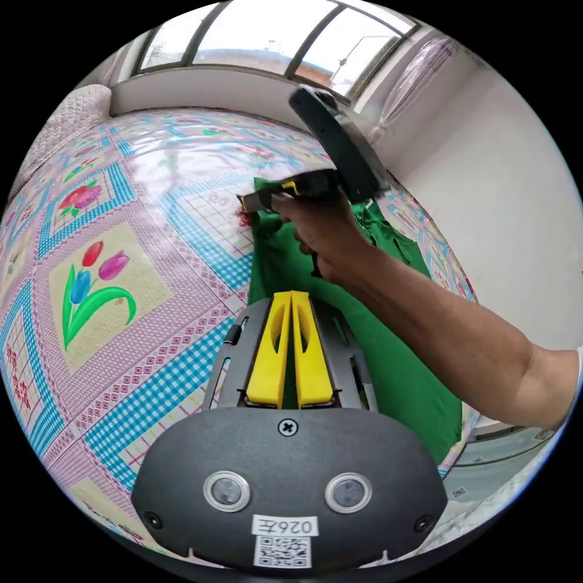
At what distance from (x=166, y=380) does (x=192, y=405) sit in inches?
1.68

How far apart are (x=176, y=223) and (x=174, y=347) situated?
0.224 metres

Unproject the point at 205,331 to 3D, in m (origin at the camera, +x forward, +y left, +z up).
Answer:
(0.199, 0.115, -0.044)

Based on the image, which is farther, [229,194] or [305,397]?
[229,194]

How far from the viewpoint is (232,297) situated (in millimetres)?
236

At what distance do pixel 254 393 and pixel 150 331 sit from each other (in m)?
0.196

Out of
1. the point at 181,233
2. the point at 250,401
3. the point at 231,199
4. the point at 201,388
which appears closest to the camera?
the point at 250,401

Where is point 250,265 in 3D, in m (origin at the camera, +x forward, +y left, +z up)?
(0.274, 0.074, 0.052)

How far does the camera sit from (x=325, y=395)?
63 millimetres

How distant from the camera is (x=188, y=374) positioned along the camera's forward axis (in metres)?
0.167

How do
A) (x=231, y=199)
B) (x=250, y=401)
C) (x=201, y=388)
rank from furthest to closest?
(x=231, y=199), (x=201, y=388), (x=250, y=401)

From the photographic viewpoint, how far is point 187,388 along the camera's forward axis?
15.9cm

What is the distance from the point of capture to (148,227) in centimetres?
22.5

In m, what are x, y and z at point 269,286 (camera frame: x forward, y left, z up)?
(0.262, 0.039, 0.016)

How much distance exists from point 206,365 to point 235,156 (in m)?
0.625

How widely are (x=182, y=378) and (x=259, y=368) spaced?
0.159 meters

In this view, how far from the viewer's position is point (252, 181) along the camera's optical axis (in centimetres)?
39.9

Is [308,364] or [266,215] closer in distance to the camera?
[308,364]

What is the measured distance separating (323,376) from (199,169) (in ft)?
1.811

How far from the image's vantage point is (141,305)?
0.570ft

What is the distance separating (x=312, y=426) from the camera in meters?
0.046

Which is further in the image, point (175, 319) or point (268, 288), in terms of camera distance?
point (268, 288)

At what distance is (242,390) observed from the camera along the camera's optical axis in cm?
6.3
